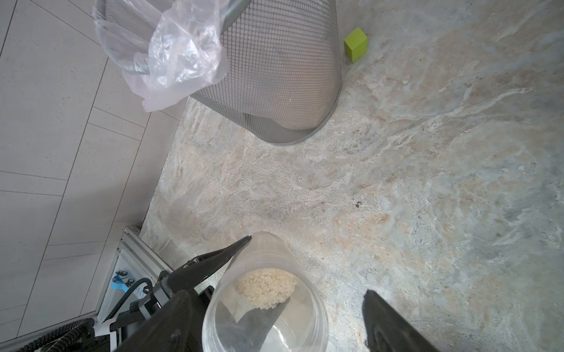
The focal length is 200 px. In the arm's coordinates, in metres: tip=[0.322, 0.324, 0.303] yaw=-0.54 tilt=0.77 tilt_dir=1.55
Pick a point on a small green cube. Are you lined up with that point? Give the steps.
Small green cube: pixel (355, 40)
Going straight down, the gripper lands at: (344, 247)
Offset right in the picture ≈ 0.043 m
Offset up in the picture ≈ 0.337 m
Picture right, in the arm's axes = (cos(yaw), sin(yaw)) = (cos(-0.54), sin(-0.54)) = (0.858, -0.514)
Picture up, in the arm's axes = (-sin(yaw), cos(yaw)) = (0.514, 0.858)
Move = offset right · picture right + offset up · picture up = 0.043 · (0.858, -0.514) + 0.337 · (0.514, 0.858) = (0.210, 0.267) m
New position = tip + move = (0.322, 0.324) + (0.210, 0.267) = (0.532, 0.591) m
Distance to move = √(0.210² + 0.267²) = 0.340 m
Lined up (within 0.02 m)? 0.340 ≥ 0.02, so no
